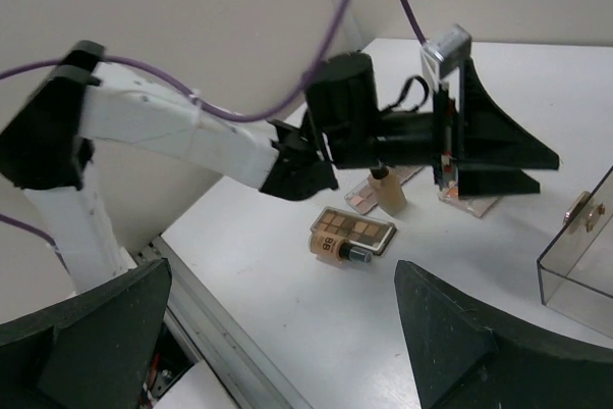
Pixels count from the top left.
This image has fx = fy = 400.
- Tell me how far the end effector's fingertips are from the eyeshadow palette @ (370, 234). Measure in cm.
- 44.4 cm
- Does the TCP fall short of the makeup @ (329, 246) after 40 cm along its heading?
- no
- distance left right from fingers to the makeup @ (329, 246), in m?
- right by 0.050 m
